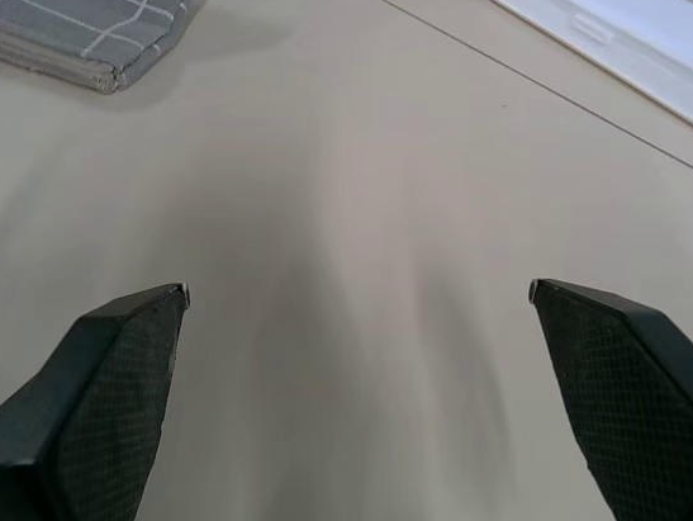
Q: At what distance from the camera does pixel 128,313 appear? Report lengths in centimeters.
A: 7.6 cm
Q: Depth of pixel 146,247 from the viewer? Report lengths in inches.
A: 5.6 in
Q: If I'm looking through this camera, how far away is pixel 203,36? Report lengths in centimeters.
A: 22.7 cm
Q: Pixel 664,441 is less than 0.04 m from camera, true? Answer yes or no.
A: No
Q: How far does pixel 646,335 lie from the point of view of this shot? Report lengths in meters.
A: 0.069 m
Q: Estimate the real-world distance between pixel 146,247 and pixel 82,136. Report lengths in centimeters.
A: 5.6 cm
